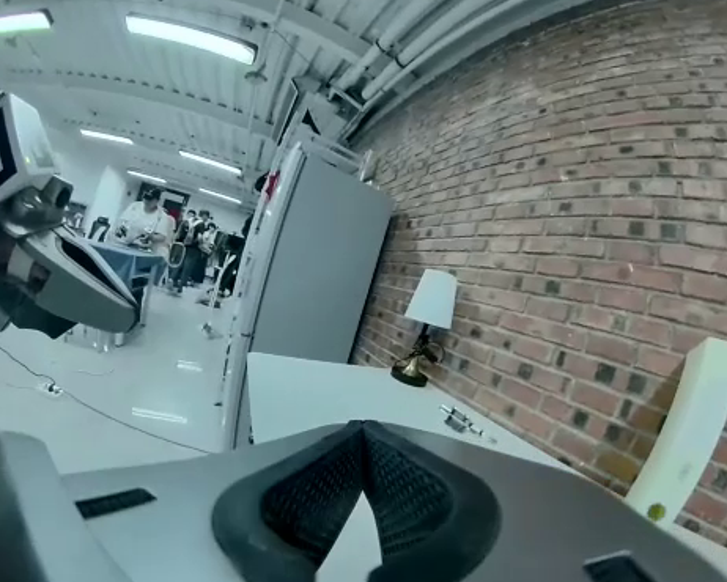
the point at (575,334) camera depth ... 461 mm
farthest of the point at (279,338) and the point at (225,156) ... the point at (225,156)
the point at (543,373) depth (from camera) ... 500 mm
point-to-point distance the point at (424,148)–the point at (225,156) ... 4665 mm
